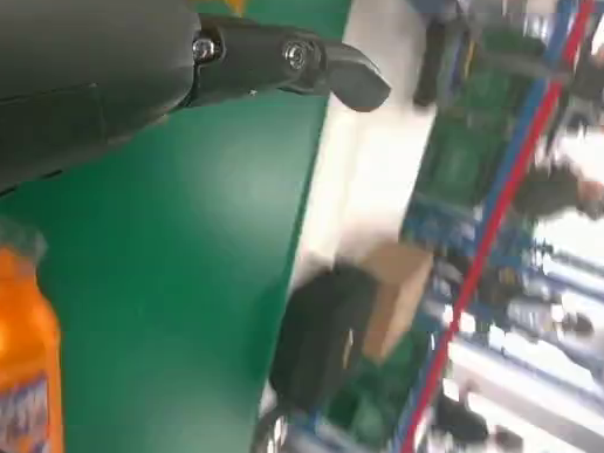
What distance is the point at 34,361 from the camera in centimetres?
39.8

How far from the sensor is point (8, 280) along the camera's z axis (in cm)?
38.9

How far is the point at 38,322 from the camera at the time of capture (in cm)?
40.4

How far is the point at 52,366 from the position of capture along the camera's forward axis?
41.9 cm

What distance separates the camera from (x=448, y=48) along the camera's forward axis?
1098 mm

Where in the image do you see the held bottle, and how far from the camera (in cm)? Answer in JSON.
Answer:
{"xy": [5, 366], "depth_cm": 37.9}
